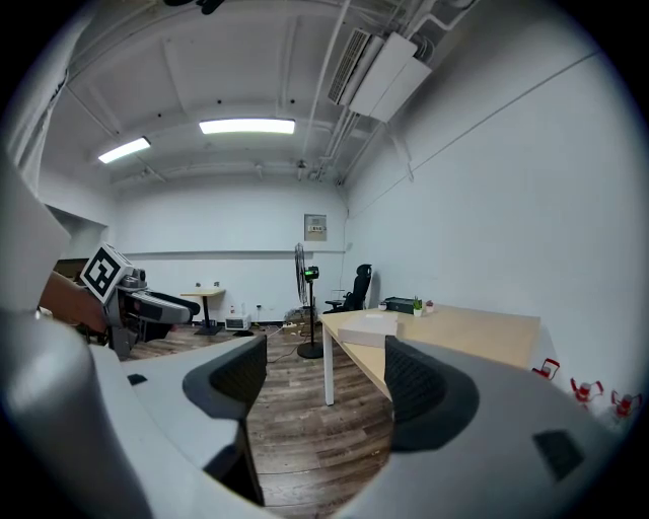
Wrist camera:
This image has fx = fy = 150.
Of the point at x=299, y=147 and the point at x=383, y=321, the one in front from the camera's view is the point at x=383, y=321.
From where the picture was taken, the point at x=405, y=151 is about 4.8 feet away.
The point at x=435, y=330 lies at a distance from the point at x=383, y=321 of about 0.9 feet.
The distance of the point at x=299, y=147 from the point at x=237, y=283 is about 8.8 feet.
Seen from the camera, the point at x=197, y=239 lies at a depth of 7.6 feet.
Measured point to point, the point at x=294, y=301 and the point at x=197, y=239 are 7.1 feet apart.
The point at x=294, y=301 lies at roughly 9.2 feet from the camera.
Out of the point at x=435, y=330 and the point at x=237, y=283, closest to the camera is the point at x=435, y=330.
